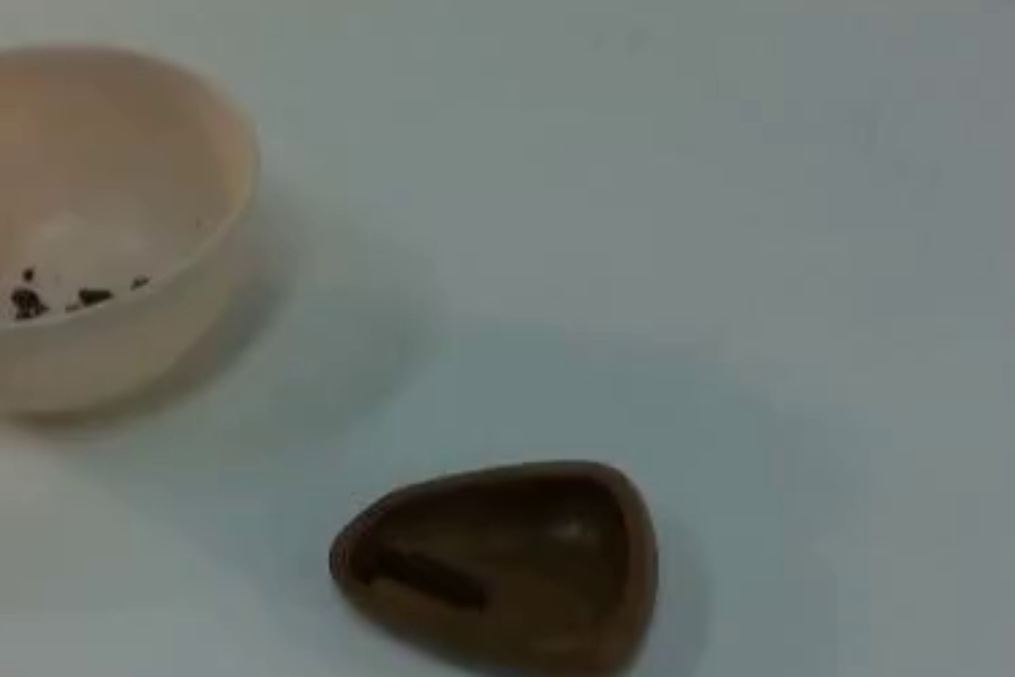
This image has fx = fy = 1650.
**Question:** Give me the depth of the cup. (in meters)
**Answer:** 0.495

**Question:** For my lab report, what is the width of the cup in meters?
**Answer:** 0.062

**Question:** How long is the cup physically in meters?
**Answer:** 0.094

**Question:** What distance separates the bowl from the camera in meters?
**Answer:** 0.594

